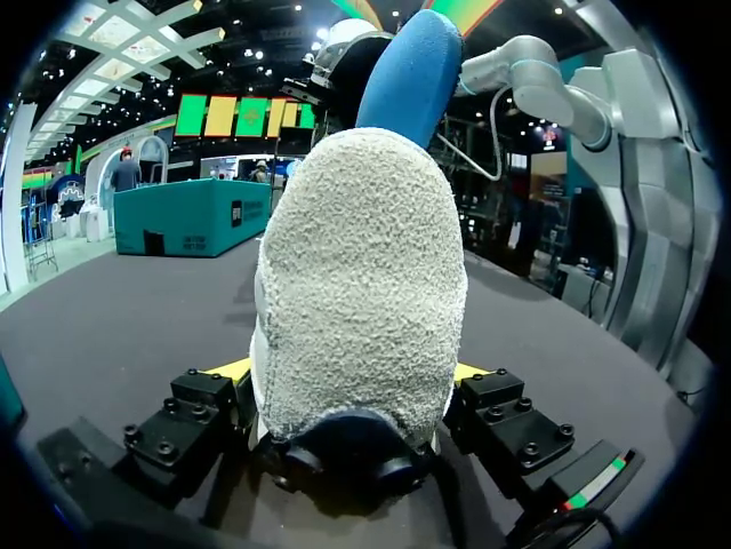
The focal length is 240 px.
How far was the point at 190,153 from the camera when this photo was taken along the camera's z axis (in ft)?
12.835

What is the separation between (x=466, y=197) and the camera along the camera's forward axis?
2442 mm

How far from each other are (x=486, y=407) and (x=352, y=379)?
47 millimetres

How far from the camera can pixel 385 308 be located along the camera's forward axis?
58mm

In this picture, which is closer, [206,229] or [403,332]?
[403,332]

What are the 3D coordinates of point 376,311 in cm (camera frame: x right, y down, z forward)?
(0.4, 0.9, 5.8)

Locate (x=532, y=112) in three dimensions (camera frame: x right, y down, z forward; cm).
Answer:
(35.6, -32.8, 31.0)

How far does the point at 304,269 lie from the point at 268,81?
19.281ft

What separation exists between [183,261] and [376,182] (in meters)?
0.424

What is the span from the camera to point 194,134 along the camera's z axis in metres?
3.786

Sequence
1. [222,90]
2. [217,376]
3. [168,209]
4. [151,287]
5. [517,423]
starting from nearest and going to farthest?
[517,423], [217,376], [151,287], [168,209], [222,90]

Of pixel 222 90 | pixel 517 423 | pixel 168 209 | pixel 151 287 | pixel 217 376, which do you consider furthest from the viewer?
pixel 222 90

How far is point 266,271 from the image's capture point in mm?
61

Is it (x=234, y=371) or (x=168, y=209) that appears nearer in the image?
(x=234, y=371)

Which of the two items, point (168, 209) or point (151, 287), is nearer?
point (151, 287)

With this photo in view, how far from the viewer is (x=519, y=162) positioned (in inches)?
99.32

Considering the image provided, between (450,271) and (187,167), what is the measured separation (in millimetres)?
5926

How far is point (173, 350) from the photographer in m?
0.139

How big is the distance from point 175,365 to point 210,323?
6.5 centimetres

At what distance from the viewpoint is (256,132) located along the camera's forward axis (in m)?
4.086

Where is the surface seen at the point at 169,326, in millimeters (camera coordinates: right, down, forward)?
(-170, 47, 166)

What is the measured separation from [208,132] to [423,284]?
5.889 m

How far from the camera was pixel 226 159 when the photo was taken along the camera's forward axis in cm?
406.1
